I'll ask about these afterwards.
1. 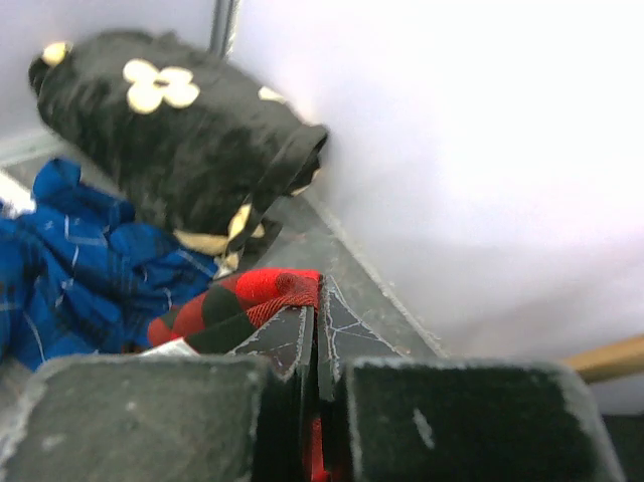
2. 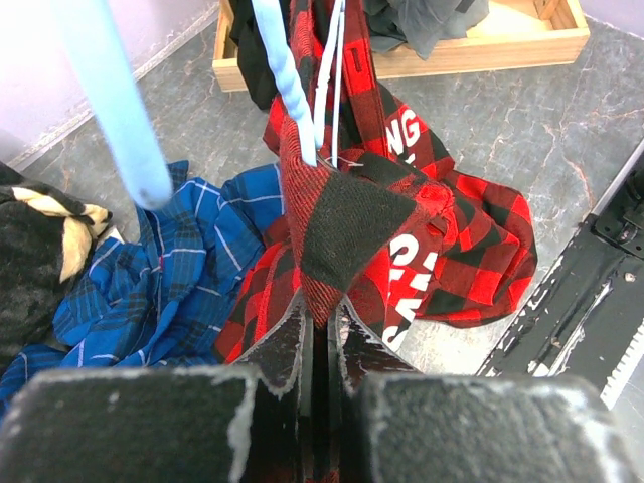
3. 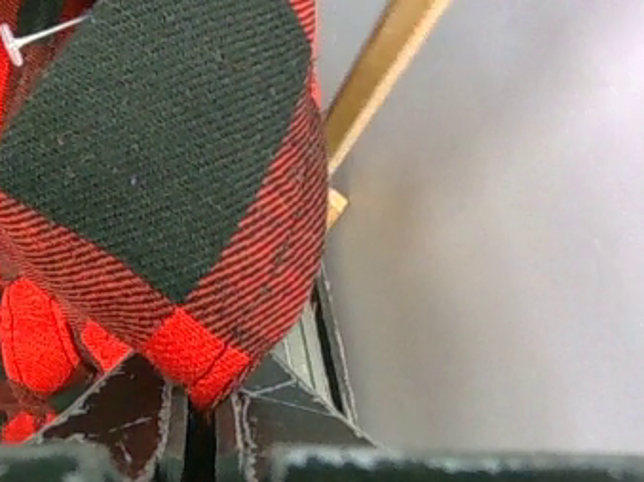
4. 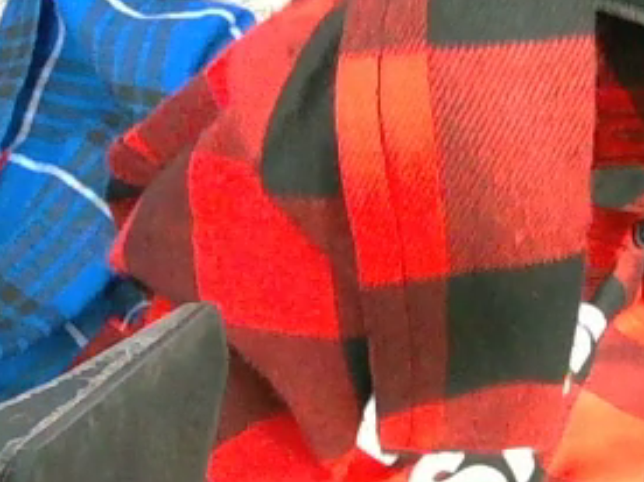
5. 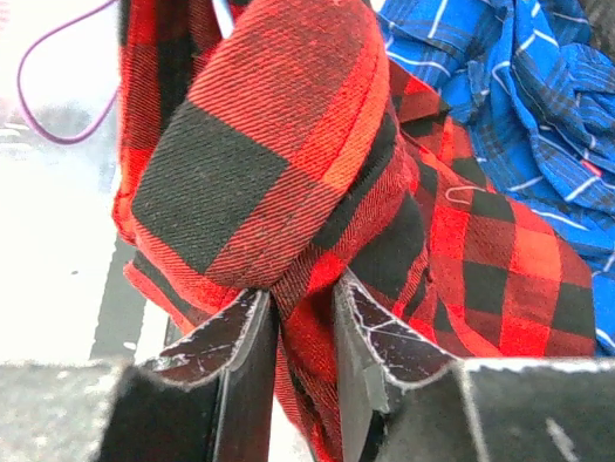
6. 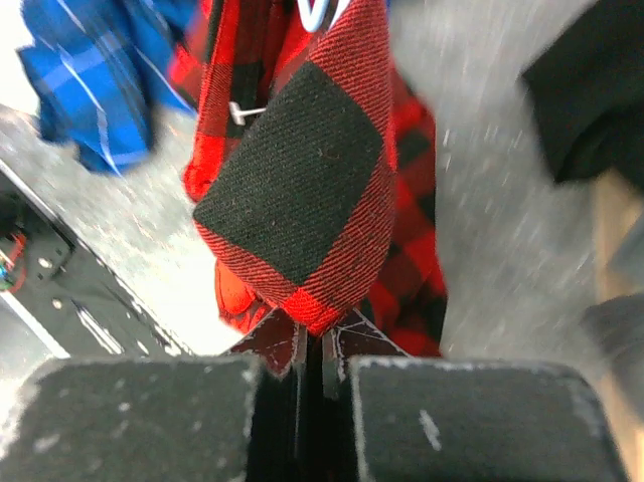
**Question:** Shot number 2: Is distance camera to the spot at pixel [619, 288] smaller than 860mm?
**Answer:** yes

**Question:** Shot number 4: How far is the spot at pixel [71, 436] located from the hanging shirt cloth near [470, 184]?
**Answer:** Close to 67mm.

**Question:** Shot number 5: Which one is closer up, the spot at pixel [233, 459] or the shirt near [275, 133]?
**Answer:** The spot at pixel [233, 459], it seems.

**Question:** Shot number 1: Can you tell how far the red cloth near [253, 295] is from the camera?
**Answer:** 155mm or so.

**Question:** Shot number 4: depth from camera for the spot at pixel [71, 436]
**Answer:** Maybe 101mm.

